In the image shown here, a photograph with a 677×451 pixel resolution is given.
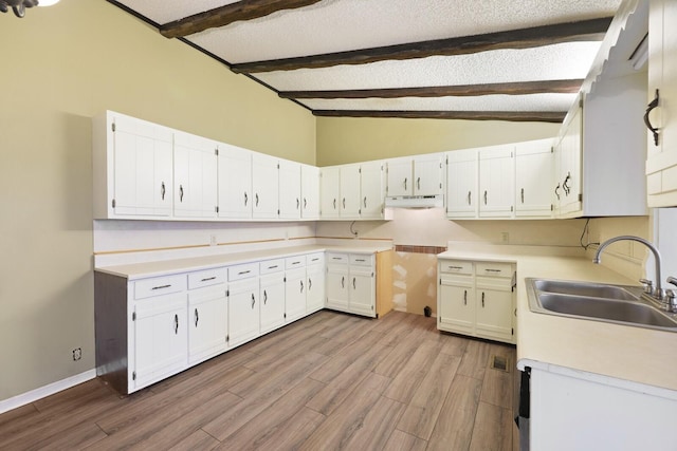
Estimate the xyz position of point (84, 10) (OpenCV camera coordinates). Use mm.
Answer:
(-2124, -1801, 2436)

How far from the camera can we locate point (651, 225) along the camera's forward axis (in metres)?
1.76

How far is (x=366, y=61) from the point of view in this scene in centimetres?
287

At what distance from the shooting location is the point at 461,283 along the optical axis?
10.9 ft

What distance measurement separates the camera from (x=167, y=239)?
301cm

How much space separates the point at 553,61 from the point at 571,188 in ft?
3.59

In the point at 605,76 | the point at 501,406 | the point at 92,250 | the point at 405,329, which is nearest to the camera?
the point at 605,76

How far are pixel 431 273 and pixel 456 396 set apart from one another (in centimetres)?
202

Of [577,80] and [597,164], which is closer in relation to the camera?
[597,164]

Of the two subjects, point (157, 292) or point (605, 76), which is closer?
point (605, 76)

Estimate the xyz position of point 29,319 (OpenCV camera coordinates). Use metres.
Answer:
(-2.33, 0.71, 2.19)

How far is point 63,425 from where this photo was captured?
1939 mm

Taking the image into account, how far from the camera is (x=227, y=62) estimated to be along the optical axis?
361cm

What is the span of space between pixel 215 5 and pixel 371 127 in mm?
2641

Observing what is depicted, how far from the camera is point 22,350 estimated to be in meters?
2.16

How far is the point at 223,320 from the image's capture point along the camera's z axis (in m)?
2.87

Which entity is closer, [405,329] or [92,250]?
[92,250]

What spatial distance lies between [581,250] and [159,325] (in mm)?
4268

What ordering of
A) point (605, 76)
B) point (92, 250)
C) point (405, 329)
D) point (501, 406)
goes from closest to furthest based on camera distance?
1. point (605, 76)
2. point (501, 406)
3. point (92, 250)
4. point (405, 329)

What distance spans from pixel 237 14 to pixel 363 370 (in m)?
3.32

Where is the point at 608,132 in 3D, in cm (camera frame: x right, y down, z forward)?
(167, -58, 180)

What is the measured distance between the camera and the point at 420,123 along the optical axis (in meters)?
4.20

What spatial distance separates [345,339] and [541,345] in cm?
254
